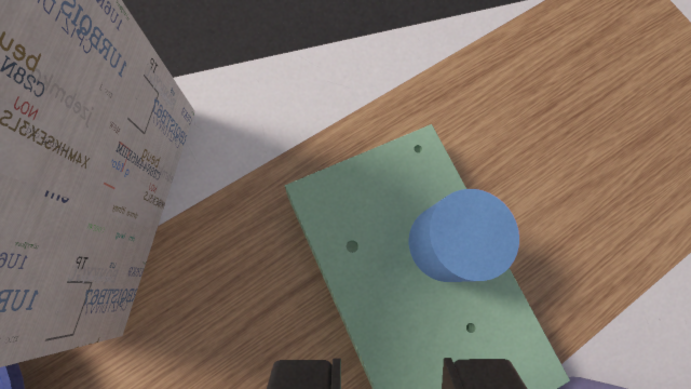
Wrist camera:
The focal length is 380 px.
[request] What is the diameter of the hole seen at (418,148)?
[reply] 0.5 cm
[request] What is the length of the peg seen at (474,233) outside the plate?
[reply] 4.0 cm
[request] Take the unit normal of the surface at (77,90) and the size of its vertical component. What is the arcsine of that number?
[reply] 0 degrees
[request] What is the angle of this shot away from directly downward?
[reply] 15 degrees
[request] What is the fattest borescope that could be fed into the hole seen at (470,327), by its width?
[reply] 0.5 cm
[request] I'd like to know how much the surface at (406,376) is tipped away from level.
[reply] 0 degrees
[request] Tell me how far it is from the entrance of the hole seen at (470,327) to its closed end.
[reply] 1.0 cm
